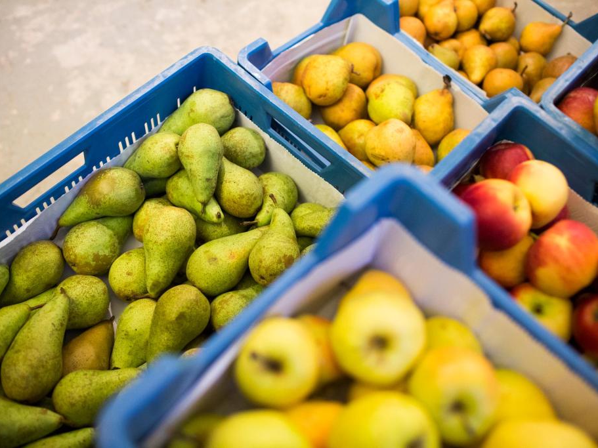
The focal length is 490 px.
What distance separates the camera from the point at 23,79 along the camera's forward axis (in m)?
2.00

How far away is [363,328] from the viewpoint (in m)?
0.56

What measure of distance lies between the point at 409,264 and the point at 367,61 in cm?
104

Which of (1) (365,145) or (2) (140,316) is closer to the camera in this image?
(2) (140,316)

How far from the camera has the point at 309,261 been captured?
2.03 feet

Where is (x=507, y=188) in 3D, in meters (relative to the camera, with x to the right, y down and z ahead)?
(0.32, -0.05, 0.76)

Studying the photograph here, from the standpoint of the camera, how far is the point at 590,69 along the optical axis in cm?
110

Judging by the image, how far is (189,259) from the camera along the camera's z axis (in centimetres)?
113

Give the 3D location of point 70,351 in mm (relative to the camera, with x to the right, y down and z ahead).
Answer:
(-484, 271, 1039)

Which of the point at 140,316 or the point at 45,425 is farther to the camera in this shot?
the point at 140,316

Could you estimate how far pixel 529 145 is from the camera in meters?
0.97

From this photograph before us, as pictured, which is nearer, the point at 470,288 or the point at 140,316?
the point at 470,288

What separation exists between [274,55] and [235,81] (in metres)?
0.24

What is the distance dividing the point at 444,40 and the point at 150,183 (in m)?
1.21

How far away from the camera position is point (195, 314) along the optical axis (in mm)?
1019

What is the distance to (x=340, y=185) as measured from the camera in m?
1.25

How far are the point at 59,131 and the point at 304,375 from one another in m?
1.72

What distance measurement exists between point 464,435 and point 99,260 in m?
0.89

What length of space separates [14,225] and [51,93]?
105 centimetres

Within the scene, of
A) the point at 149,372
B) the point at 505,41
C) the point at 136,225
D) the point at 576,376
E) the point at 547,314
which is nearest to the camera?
the point at 149,372

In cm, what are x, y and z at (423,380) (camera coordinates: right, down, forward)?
(14, 18, 56)

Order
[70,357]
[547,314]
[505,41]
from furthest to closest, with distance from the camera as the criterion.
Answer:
[505,41], [70,357], [547,314]

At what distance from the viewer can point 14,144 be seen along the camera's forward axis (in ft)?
6.04
